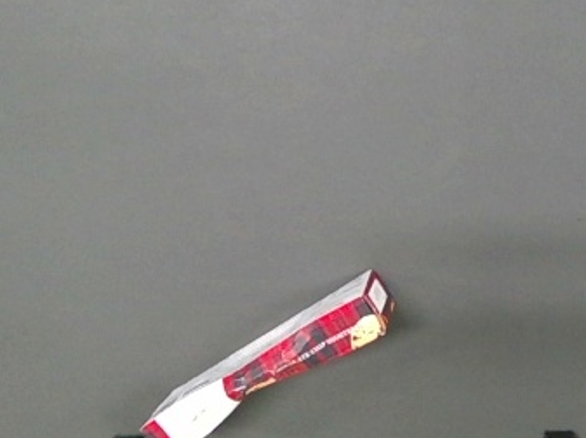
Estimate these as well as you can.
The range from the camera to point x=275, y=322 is 63.2 centimetres.
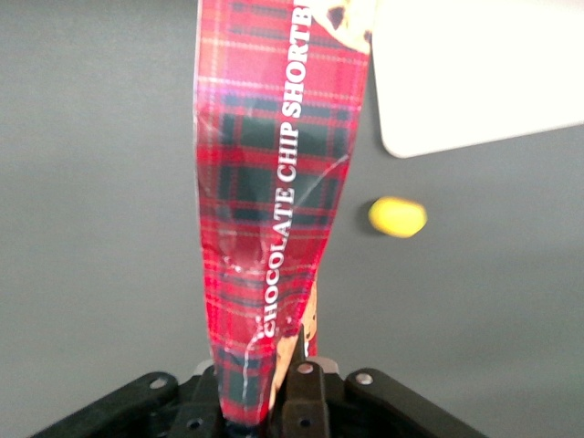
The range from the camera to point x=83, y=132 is 44.6 centimetres.
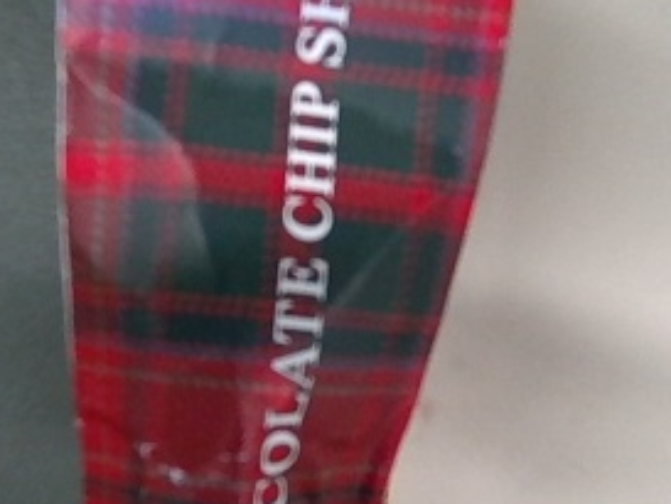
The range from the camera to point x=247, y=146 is 7.3 centimetres.
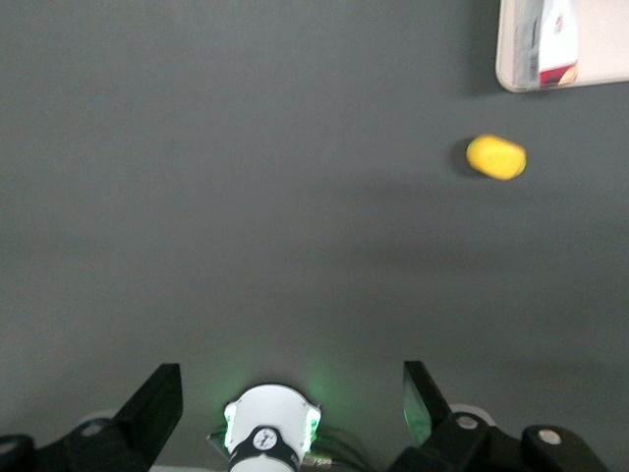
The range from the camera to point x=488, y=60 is 52.6 centimetres.
